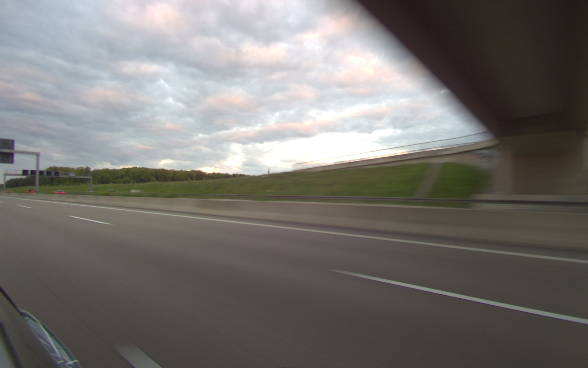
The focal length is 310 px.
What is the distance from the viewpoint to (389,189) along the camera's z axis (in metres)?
33.8

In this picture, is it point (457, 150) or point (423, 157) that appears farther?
point (423, 157)

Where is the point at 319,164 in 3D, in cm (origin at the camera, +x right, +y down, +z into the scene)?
(453, -267, 4650)

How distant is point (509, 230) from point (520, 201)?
17.9 meters

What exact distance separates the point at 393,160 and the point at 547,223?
32.6 metres

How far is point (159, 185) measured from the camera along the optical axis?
7474 cm

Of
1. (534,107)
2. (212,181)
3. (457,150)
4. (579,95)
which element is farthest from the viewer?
(212,181)

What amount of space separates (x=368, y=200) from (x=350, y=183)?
9.02 meters

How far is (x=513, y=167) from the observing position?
25.8 metres

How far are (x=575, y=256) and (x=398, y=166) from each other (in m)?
32.1

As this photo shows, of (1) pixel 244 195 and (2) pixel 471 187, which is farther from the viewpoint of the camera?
(1) pixel 244 195

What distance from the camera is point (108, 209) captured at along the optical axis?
901 inches

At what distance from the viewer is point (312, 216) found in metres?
11.9

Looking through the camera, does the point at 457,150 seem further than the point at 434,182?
Yes

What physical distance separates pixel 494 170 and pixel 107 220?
33.3 meters

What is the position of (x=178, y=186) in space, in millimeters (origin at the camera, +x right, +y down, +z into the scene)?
(-24533, 697, 67744)

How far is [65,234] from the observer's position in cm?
1035

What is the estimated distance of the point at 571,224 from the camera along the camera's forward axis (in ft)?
23.0

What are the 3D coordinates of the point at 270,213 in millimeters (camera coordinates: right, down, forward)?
(-837, 1307, 13515)

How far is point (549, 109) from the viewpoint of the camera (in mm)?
18397

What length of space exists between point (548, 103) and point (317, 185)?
2726 cm

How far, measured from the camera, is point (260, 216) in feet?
45.2

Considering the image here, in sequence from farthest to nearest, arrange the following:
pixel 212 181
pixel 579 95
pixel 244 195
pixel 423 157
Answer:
pixel 212 181, pixel 244 195, pixel 423 157, pixel 579 95
